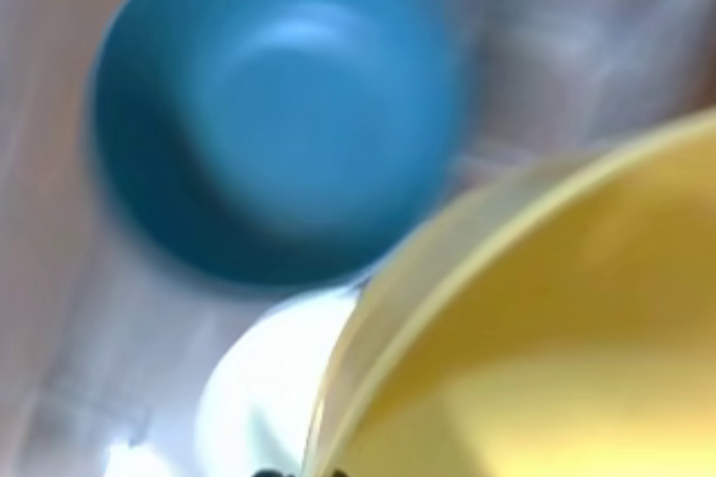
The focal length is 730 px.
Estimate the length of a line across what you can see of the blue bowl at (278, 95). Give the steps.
True span ≈ 16.1 cm
Edge pixels: (93, 110), (462, 110)
Span in pixels = 462 - 93 = 369 px
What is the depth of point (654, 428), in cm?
14.1
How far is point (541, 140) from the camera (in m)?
0.34
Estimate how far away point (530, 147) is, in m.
0.34
